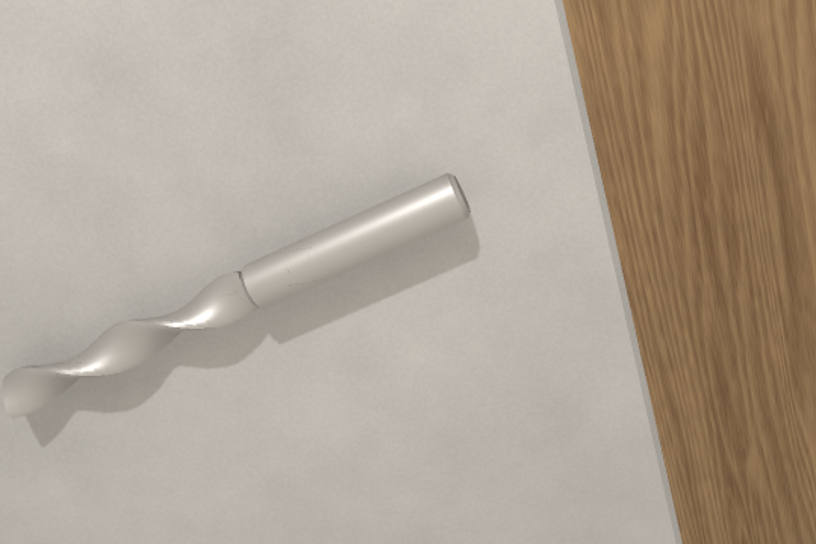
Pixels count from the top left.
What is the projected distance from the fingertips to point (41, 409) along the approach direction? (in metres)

0.123 metres

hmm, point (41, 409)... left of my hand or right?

Left

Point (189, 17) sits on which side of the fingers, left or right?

Left

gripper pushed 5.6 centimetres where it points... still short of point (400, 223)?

Yes

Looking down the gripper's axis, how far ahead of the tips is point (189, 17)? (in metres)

0.126 metres

